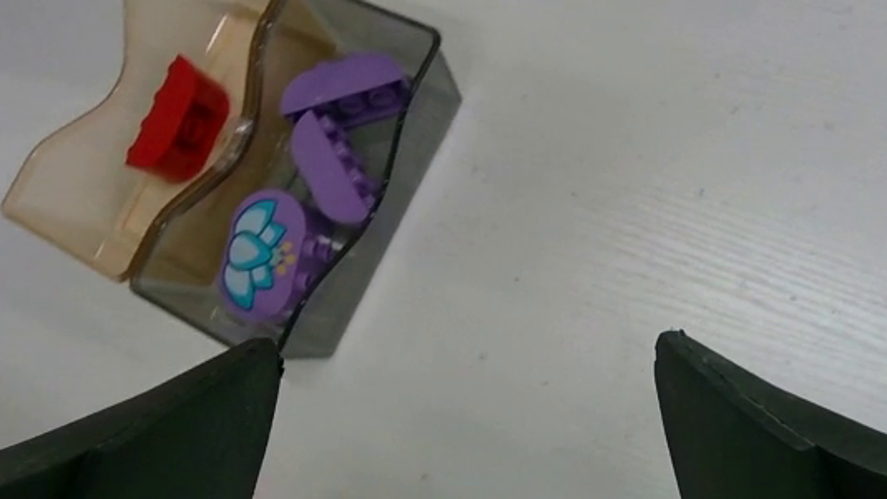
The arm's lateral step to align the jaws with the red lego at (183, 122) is 15 cm to the left.
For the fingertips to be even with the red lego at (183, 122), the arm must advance 19 cm.
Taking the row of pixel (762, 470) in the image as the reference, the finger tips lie above it.
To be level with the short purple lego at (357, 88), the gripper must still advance 18 cm.
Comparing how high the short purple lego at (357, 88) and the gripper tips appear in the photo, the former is higher.
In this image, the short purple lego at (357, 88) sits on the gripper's left.
